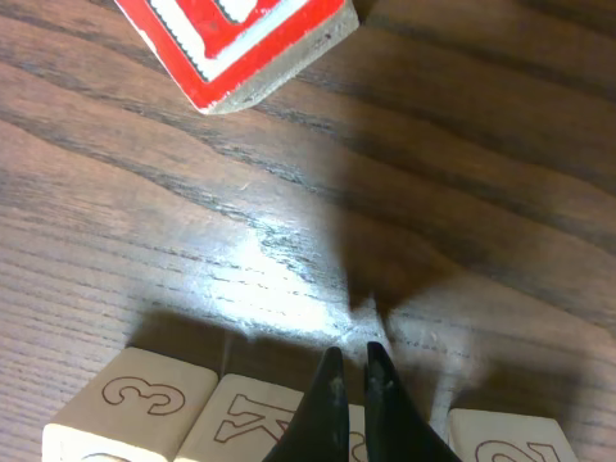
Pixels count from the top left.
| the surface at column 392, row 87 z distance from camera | 91 millimeters |
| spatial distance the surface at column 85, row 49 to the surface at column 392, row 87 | 73 millimeters |
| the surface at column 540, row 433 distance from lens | 104 millimeters |
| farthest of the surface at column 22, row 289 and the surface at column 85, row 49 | the surface at column 22, row 289 |
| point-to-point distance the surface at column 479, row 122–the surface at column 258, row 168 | 53 millimeters |
